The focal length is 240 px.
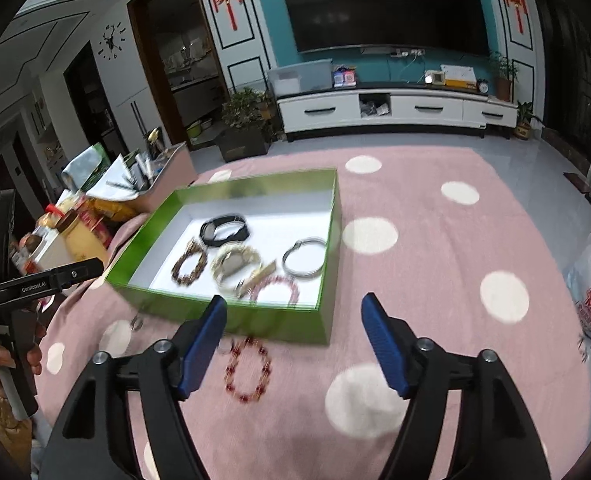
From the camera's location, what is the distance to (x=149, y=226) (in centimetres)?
31.7

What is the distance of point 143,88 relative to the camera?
6.039 feet

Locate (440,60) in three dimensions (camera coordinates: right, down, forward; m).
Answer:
(1.189, -1.464, 1.261)

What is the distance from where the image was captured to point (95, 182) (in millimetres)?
509

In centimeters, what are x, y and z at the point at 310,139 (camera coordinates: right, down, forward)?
(11.8, -80.8, 180.1)

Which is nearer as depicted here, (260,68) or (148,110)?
(260,68)

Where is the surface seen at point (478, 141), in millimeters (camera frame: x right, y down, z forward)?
(1454, -774, 1364)

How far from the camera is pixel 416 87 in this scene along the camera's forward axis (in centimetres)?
129.8

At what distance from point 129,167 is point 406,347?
0.707 metres

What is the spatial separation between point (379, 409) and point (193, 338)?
0.546 ft

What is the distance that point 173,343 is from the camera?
71 mm

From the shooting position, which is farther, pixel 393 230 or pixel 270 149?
pixel 270 149

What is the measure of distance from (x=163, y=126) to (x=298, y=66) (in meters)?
1.727

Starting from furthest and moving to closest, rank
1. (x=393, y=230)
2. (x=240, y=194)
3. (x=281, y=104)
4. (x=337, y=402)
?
(x=281, y=104), (x=240, y=194), (x=393, y=230), (x=337, y=402)

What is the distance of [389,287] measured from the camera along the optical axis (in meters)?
0.239

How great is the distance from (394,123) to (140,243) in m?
1.800

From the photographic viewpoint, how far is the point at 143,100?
1.954 metres

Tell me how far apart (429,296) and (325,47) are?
77.80 inches

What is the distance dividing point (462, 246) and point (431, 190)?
0.128 metres

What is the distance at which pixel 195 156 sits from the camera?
86.82 inches

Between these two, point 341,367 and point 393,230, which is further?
point 393,230

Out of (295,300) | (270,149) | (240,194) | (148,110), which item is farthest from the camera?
(148,110)

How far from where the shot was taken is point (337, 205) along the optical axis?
276mm
